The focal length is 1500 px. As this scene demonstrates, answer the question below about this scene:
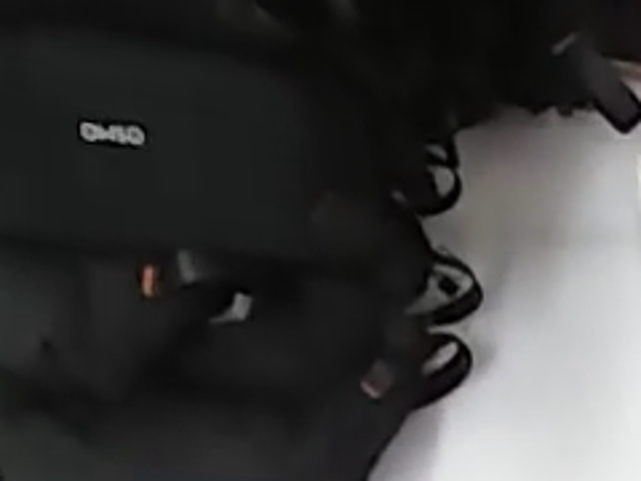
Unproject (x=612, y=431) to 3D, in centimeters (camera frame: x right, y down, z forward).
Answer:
(12.8, 8.3, 64.4)

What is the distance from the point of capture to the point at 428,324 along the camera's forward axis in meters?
0.685

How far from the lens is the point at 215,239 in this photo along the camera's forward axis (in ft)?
2.036

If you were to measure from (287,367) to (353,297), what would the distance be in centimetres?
4.2

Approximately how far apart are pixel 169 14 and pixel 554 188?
211mm

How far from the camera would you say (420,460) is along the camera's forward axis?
0.649 meters

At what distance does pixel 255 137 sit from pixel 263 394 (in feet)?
0.385

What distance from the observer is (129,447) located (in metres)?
0.631

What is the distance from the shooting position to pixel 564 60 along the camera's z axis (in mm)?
724

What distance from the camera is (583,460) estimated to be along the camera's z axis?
0.641 metres

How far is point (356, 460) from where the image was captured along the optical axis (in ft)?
2.044

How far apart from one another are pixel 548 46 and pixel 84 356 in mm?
265

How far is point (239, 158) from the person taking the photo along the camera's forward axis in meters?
0.598

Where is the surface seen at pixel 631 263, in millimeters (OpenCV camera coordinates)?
(143, 10, 679)

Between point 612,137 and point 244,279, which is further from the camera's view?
point 612,137

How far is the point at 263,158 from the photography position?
1.951 feet

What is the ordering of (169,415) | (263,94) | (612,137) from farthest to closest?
(612,137) > (169,415) > (263,94)

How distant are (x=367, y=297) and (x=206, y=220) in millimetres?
74

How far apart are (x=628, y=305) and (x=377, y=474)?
137mm

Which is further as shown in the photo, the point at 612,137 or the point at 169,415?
the point at 612,137

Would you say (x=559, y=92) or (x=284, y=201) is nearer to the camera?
(x=284, y=201)

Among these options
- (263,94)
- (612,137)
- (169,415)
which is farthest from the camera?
(612,137)

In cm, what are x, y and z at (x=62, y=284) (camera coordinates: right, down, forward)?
(-10.5, 1.9, 63.3)
